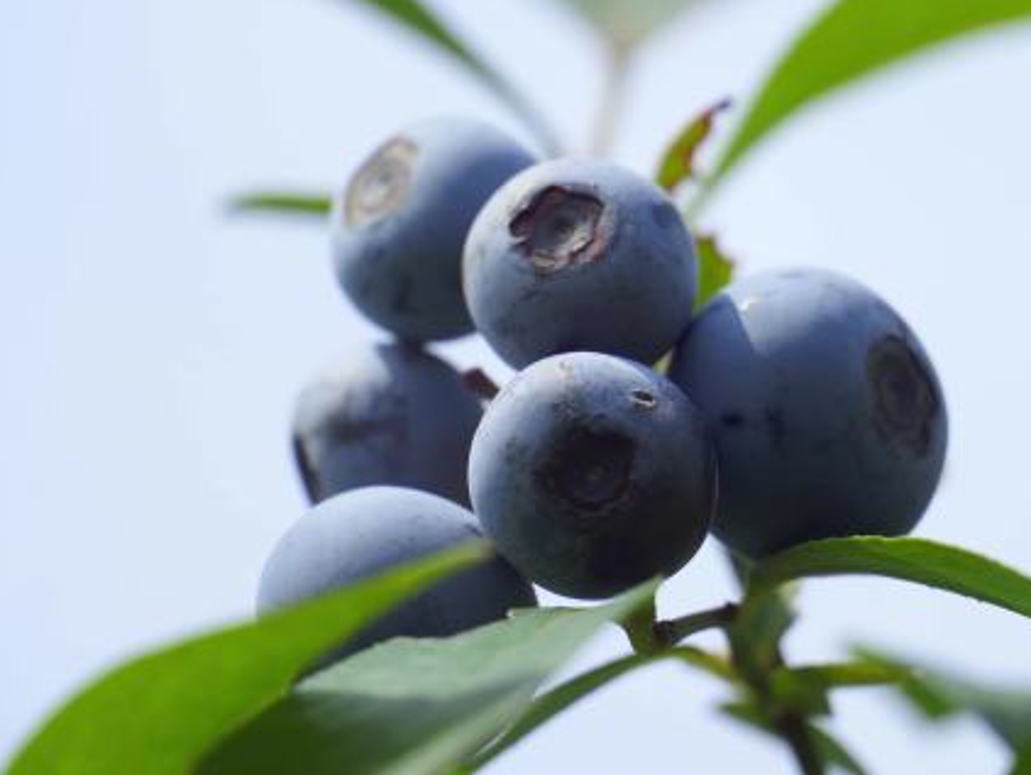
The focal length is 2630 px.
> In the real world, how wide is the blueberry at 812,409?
0.6 inches.
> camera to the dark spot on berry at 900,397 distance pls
5.4 inches.
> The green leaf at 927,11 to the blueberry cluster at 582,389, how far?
2.0 inches.
